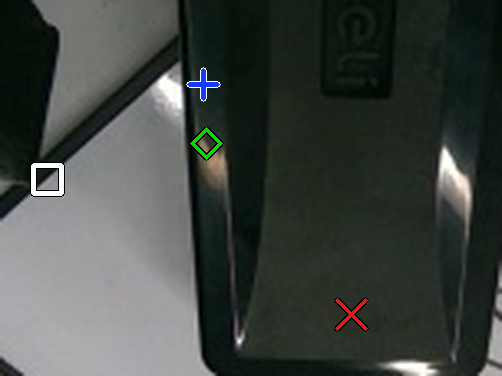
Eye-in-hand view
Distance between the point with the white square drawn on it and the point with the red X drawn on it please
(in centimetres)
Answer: ~6.6 cm
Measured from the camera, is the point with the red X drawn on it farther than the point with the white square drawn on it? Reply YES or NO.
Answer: NO
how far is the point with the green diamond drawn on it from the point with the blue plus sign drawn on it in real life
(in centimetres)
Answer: ~0.9 cm
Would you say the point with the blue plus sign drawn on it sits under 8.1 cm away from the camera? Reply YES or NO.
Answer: NO
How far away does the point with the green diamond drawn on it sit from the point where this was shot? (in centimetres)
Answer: ~10.7 cm
